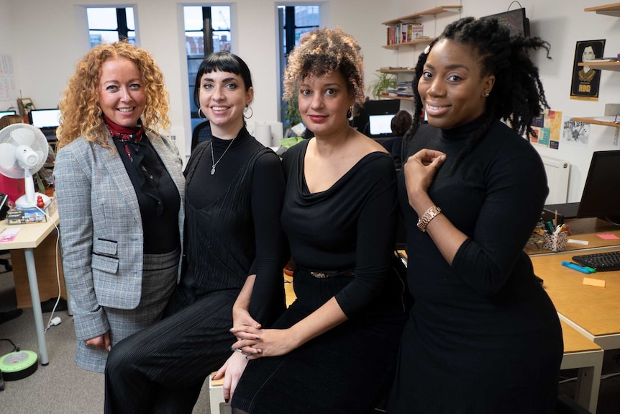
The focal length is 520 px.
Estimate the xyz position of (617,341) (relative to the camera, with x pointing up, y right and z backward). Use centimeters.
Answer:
(-47, 108, -184)

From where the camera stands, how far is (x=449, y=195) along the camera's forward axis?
125 centimetres

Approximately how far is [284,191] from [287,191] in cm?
2

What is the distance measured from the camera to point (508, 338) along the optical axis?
4.03ft

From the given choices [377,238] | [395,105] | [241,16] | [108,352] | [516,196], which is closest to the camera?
[516,196]

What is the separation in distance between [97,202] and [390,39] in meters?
5.87

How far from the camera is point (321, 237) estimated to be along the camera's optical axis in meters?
1.49

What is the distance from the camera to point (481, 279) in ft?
3.89

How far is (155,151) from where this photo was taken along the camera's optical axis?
6.12ft

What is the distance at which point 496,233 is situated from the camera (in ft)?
3.83

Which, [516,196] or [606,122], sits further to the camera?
[606,122]

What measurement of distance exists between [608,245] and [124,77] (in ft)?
8.06

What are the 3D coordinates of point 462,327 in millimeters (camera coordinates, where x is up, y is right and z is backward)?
(-291, 370, -1269)

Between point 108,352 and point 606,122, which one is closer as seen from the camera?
point 108,352

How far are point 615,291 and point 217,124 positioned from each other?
1750mm

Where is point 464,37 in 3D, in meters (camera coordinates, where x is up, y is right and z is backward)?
(0.40, 0.36, -1.23)

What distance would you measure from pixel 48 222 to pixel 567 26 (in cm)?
385

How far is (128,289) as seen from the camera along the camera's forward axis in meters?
1.71

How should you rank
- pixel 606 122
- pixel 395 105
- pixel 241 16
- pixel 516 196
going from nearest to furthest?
pixel 516 196 < pixel 606 122 < pixel 395 105 < pixel 241 16

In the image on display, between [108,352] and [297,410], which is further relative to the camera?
[108,352]

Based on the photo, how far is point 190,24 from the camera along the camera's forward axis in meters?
7.41

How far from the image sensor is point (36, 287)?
2932 mm

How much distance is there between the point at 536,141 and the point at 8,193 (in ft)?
13.2
